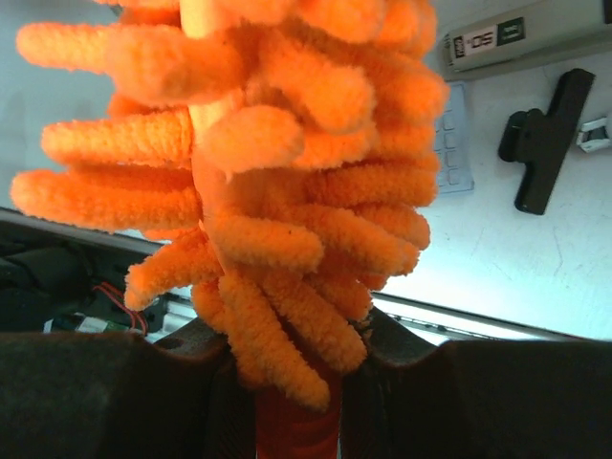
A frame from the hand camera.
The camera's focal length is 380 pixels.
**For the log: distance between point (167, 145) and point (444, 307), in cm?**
28.6cm

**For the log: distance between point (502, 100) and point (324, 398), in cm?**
27.6cm

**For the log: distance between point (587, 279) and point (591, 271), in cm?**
0.7cm

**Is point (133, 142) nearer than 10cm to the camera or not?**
yes

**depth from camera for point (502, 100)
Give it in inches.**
10.7in

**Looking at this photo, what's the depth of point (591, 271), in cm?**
28.0cm

